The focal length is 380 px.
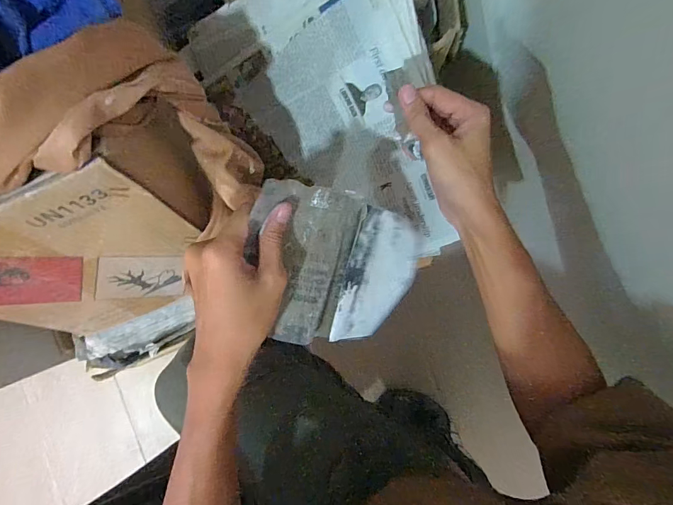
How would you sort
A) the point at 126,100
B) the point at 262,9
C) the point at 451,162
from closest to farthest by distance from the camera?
the point at 126,100
the point at 451,162
the point at 262,9

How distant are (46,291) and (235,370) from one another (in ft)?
0.820

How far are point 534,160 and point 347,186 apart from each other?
0.237m

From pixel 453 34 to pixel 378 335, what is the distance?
505 mm

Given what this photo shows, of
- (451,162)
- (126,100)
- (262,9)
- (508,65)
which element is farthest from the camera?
(508,65)

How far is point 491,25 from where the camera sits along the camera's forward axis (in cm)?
47.7

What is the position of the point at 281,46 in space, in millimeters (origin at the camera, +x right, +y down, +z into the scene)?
(-61, -227, 423)

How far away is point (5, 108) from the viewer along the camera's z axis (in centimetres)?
22.8

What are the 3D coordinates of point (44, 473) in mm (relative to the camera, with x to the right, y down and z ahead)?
(-622, 471, 781)

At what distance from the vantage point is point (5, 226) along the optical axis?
28.8 cm

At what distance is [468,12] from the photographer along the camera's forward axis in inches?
20.18

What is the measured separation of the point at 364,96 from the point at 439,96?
12.4 centimetres

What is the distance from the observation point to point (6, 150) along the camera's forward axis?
0.783 feet

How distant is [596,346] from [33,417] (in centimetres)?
102.4

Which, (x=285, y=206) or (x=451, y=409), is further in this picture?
(x=451, y=409)

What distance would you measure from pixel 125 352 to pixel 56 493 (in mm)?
512

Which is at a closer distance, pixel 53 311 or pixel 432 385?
pixel 53 311

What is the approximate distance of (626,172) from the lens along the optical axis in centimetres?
35.4

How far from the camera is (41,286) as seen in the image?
37.2 cm

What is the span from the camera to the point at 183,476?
28.3 cm

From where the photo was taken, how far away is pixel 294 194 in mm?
304

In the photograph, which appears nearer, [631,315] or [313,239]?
[313,239]

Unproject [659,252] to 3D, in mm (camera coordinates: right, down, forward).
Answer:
(277, 1, 343)
